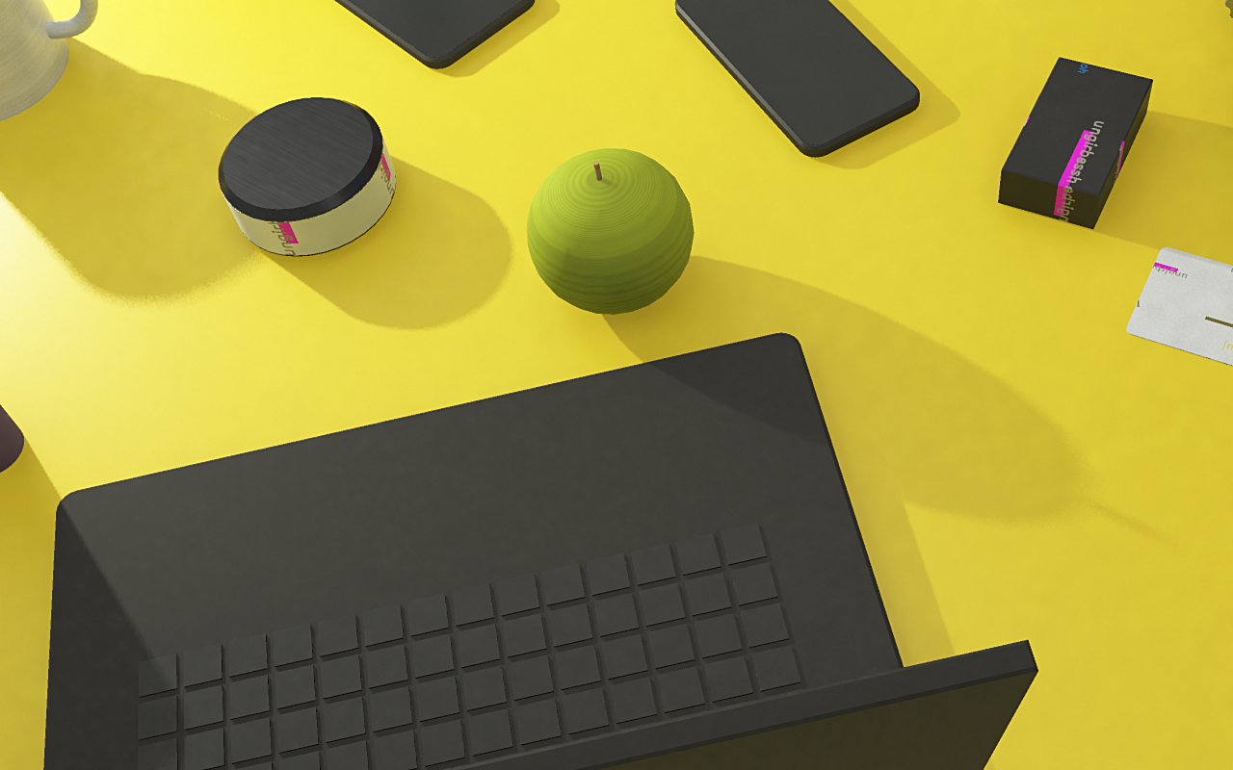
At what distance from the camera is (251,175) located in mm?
763

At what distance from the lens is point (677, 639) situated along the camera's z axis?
610 mm

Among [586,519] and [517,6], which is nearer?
[586,519]

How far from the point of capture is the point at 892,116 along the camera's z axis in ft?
2.52

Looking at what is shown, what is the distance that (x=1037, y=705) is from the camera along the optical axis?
58.8 centimetres

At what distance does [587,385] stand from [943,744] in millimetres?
301

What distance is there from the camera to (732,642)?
1.988 ft

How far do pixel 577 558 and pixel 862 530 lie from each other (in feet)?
0.39

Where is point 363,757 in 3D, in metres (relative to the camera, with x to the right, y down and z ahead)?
(-0.099, 0.145, 0.598)

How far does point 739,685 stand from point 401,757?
0.441 ft

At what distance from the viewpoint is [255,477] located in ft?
2.24

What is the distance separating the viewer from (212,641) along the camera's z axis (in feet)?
2.10

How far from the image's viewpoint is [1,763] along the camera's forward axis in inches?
24.88

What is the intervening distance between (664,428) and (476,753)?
0.16m

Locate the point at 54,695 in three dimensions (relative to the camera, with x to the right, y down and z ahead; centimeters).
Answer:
(-23.2, 12.8, 63.4)

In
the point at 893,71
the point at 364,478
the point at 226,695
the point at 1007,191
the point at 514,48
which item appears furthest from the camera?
the point at 514,48

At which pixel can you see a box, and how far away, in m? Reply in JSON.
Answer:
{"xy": [1075, 142], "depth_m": 0.718}

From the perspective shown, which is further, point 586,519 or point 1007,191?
point 1007,191
